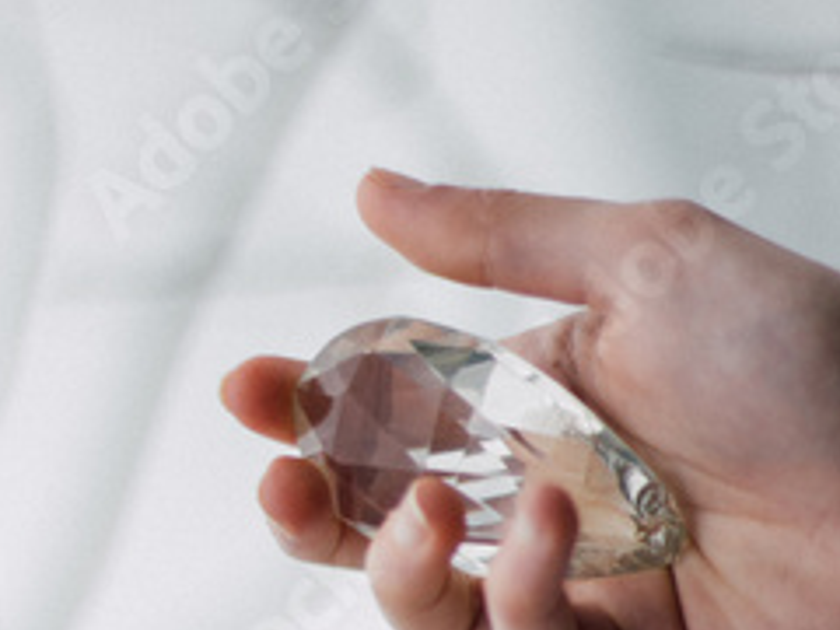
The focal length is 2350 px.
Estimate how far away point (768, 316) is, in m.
0.47
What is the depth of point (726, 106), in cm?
60.1
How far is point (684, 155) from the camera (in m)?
0.60
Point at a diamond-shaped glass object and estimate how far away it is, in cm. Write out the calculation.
Location: (477, 442)
Endpoints: (306, 372), (684, 530)
Size in pixels = √((684 - 306)² + (530 - 372)²) = 410 px
Actual size ≈ 8.3 cm
Distance = focal length · actual size / size in pixels = 2350 · 8.3 / 410 = 47.6 cm
